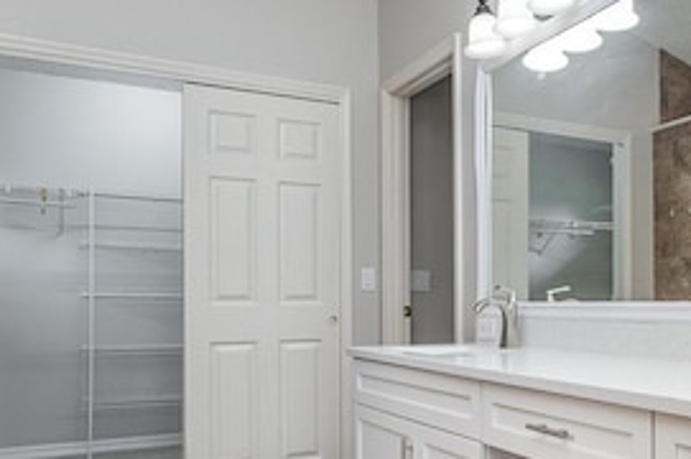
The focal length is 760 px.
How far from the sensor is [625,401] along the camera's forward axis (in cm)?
137

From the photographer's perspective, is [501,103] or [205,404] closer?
[501,103]

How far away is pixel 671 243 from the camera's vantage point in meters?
2.02

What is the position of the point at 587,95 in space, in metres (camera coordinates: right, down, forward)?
(0.81, -0.44, 2.44)

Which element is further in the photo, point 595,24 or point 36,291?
point 36,291

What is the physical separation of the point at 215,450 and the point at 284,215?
1.18 meters

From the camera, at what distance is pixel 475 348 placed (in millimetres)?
2787

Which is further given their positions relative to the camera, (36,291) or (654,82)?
(36,291)

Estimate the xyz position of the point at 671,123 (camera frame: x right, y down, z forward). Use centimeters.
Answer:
(92, -30, 203)

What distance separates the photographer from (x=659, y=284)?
2.07 metres

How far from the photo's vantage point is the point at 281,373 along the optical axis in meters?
3.93

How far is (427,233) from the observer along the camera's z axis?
4.23 m

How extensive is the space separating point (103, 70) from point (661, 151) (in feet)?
8.73

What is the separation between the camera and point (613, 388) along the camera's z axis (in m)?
1.42

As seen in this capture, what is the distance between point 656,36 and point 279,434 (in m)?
2.68

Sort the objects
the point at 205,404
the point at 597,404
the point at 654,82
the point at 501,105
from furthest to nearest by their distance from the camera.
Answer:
the point at 205,404, the point at 501,105, the point at 654,82, the point at 597,404

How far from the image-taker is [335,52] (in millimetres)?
4142

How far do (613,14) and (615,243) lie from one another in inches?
28.0

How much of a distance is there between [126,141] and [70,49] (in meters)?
1.76

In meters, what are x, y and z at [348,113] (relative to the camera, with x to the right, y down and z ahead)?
(0.05, -0.60, 4.10)

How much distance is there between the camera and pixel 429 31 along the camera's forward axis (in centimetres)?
360

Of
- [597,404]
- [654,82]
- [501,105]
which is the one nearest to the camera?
[597,404]

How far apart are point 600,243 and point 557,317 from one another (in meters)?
0.36
